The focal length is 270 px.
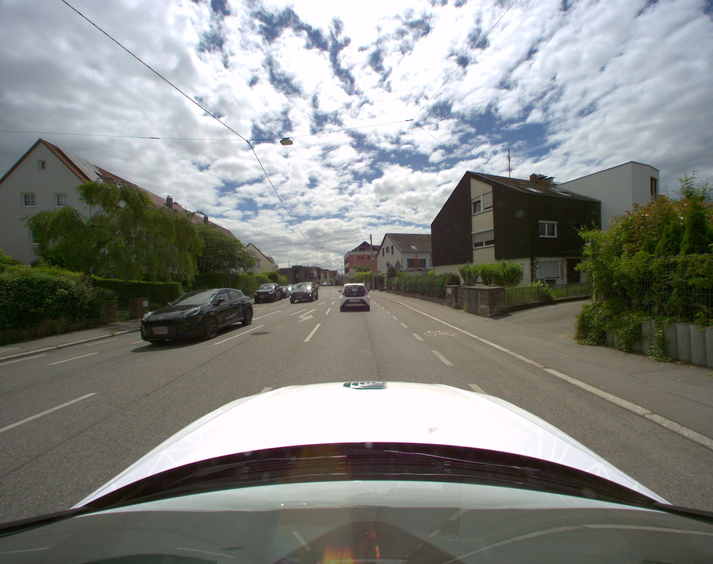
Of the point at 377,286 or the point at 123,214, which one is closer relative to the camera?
the point at 123,214

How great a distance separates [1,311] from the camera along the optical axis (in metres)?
8.00

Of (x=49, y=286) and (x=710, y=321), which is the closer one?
(x=710, y=321)

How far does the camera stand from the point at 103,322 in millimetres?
11478

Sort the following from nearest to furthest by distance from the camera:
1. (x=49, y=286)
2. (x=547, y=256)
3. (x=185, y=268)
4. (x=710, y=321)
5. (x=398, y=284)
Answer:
(x=710, y=321), (x=49, y=286), (x=185, y=268), (x=547, y=256), (x=398, y=284)

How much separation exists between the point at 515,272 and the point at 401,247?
1348 inches

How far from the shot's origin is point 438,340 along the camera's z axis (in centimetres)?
685

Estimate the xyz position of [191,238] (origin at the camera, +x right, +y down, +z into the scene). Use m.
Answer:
(-9.28, -2.26, 14.53)

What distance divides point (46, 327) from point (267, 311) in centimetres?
869

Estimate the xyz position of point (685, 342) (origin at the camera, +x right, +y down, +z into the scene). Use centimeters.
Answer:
(513, 97, 423)

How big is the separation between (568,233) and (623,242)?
16.0 m

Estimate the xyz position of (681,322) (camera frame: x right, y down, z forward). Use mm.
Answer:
(5086, 663, 4243)

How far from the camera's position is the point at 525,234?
1786 centimetres

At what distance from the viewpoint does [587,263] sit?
6.07 metres

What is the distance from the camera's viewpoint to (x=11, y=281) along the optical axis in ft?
26.9

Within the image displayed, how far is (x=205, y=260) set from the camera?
22.8 metres

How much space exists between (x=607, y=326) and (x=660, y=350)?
3.11ft

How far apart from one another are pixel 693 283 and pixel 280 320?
1100 cm

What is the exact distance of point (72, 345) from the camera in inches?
325

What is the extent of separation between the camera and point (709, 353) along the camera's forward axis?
391cm

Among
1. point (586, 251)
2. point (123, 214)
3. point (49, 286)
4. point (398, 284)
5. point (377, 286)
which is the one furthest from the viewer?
point (377, 286)

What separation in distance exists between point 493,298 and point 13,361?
47.3ft

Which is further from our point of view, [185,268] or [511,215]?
[511,215]
